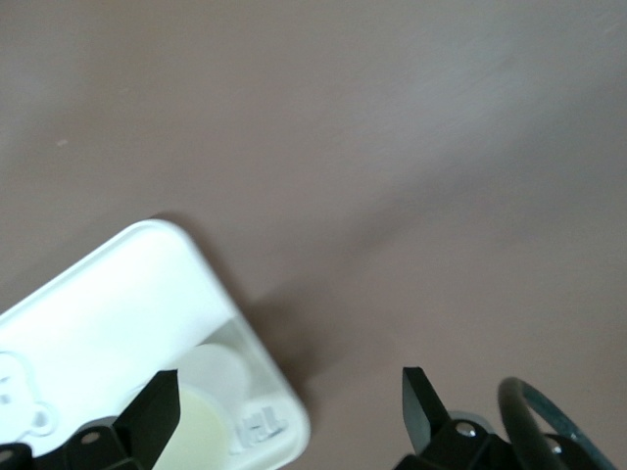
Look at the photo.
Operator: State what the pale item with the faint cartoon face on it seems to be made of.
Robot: It seems to be made of plastic.
Operator: From where this photo was taken, how far away is the spot at pixel 201,416?
Robot: ~205 mm
Operator: Looking at this photo, what's the depth of the tray at pixel 109,312?
Robot: ~298 mm
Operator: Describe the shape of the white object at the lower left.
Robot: It looks like a flat rectangle with rounded corners.
Operator: If I'm looking through this camera, how far away is the spot at pixel 410,21?
Robot: ~259 mm
Operator: How far away from the viewer does the spot at pixel 39,109 sit?
Robot: ~288 mm
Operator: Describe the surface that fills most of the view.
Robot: A plain, smooth brownish-grey surface
